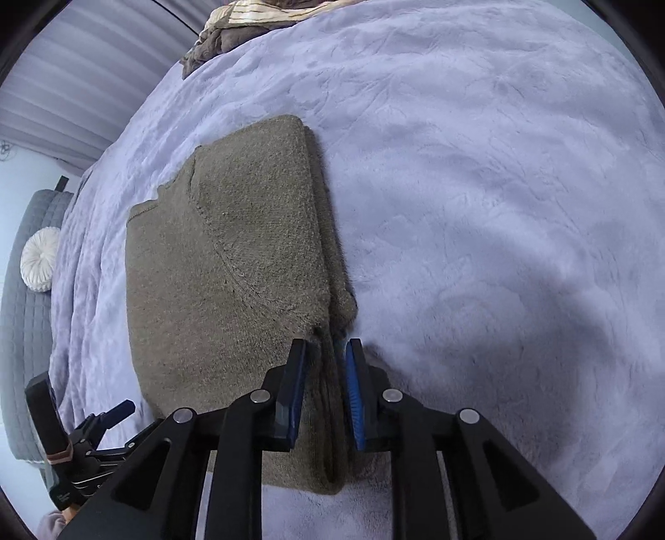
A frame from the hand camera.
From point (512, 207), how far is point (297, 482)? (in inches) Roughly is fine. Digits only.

7

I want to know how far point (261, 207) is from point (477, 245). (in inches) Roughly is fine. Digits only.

5

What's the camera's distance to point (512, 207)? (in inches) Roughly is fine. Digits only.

4

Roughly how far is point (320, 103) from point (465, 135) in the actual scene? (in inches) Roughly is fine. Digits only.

5

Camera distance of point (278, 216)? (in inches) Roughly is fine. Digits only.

6

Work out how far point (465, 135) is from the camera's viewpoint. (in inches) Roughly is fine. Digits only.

4

